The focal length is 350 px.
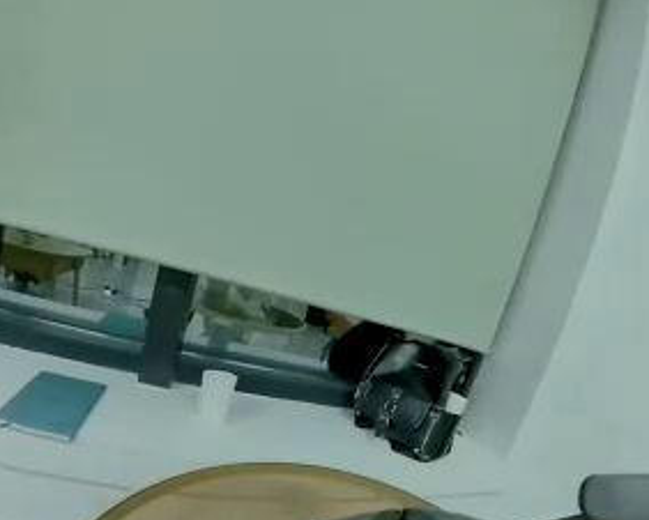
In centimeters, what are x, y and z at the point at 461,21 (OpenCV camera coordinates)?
(32.9, -66.0, 84.2)

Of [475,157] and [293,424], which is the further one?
[475,157]

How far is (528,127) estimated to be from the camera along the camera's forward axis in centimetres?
92.8

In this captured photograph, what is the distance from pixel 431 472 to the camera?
710 millimetres

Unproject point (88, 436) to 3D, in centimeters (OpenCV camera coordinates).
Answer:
(-43.5, 28.3, 53.2)

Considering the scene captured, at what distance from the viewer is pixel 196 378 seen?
2.787ft

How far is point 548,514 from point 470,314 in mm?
903

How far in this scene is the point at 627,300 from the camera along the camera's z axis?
0.853 metres

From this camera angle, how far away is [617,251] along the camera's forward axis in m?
0.817

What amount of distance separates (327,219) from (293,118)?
0.759 ft

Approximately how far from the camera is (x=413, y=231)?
86.1 centimetres

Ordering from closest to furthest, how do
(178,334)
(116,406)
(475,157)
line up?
(116,406), (178,334), (475,157)

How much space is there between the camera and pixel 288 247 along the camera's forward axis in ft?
2.582

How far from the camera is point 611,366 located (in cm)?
87.0

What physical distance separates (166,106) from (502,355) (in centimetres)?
107.4

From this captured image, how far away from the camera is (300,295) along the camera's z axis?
0.801 metres

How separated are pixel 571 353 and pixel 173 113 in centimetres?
114.8

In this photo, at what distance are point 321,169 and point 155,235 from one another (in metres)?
0.371

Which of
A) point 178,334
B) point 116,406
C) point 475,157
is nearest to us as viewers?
point 116,406

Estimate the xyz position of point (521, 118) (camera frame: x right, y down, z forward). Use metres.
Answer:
(0.548, -0.443, 0.918)

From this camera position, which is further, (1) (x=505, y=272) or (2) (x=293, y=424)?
(1) (x=505, y=272)

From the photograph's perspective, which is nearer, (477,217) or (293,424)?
(293,424)

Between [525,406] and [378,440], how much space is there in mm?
436
